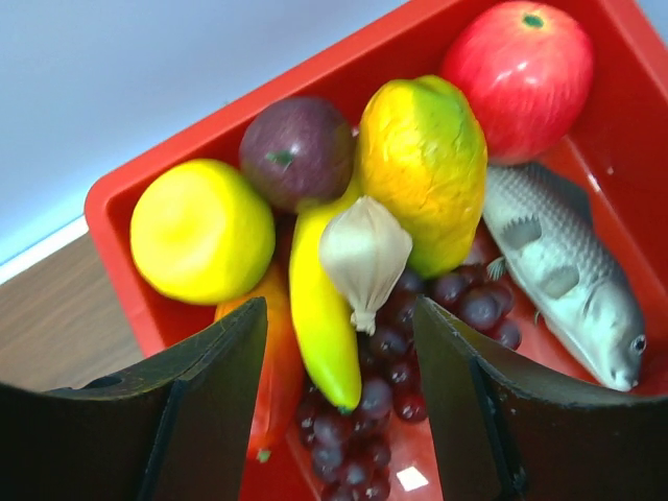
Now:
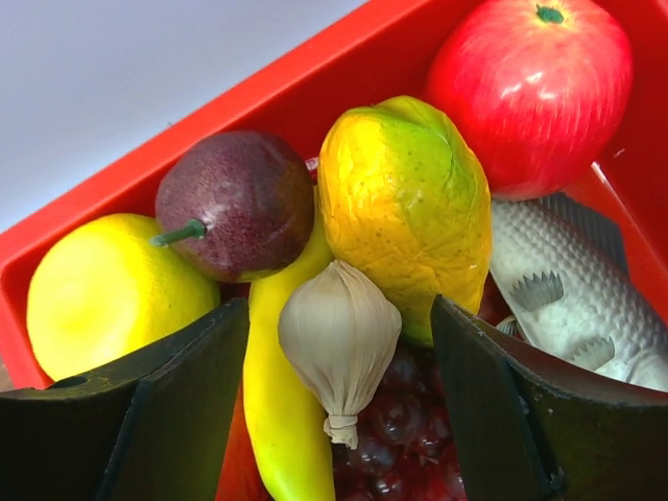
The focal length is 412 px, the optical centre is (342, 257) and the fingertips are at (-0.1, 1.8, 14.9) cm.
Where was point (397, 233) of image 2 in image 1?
[416, 171]
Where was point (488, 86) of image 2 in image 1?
[488, 70]
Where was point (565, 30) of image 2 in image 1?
[543, 32]
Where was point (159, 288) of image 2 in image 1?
[240, 209]
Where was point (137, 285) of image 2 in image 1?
[224, 206]
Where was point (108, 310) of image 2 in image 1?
[202, 224]
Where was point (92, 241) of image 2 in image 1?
[185, 177]
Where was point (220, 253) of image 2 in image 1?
[299, 178]
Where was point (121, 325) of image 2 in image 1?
[212, 234]
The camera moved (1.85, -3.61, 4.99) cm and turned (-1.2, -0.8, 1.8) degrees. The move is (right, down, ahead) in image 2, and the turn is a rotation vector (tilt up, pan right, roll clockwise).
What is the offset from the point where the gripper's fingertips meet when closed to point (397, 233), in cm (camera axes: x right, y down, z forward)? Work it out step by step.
In image 1: (416, 171)
Lens distortion: small
Corrected for the turn = (416, 171) rotated by (1.2, 0.8, -1.8) degrees = (419, 159)
Shift in y = 159 - 233 = -74 px
Pixels from centre = 159 - 257 = -98 px
Depth = (focal length * move down - pixels from centre * move ahead) / shift = (412 * (-3.61) - (-98) * 4.99) / (-74) = (-1487.32 - (-489.02)) / (-74) = -998.3 / (-74) = 13.5 cm
Right of the camera = (x - centre x) * depth / focal length = (397 - 342) * 13.5 / 412 = 1.8 cm
Down from the camera = (y - centre y) * depth / focal length = (233 - 257) * 13.5 / 412 = -0.8 cm
From the fingertips = (right, down, depth) - fingertips = (1.8, -0.8, 13.5) - (-0.1, 1.8, 14.9) = (1.9, -2.6, -1.4) cm
Is that point where the fingertips would close? no
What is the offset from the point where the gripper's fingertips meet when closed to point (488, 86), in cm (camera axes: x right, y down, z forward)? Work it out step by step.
In image 1: (488, 70)
Lens distortion: small
Corrected for the turn = (488, 70) rotated by (1.2, 0.8, -1.8) degrees = (490, 54)
Shift in y = 54 - 86 = -32 px
Pixels from centre = 54 - 257 = -203 px
Depth = (focal length * move down - pixels from centre * move ahead) / shift = (412 * (-3.61) - (-203) * 4.99) / (-32) = (-1487.32 - (-1012.97)) / (-32) = -474.35 / (-32) = 14.8 cm
Right of the camera = (x - centre x) * depth / focal length = (488 - 342) * 14.8 / 412 = 5.2 cm
Down from the camera = (y - centre y) * depth / focal length = (86 - 257) * 14.8 / 412 = -6.1 cm
From the fingertips = (right, down, depth) - fingertips = (5.2, -6.1, 14.8) - (-0.1, 1.8, 14.9) = (5.3, -7.9, -0.1) cm
Is that point where the fingertips would close? no
